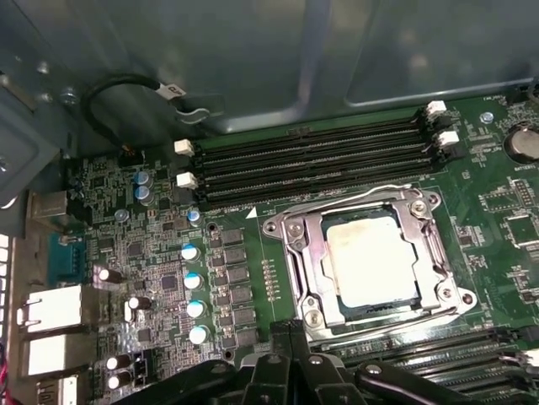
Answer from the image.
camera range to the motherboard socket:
6.8 in.
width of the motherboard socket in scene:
3.3 in.
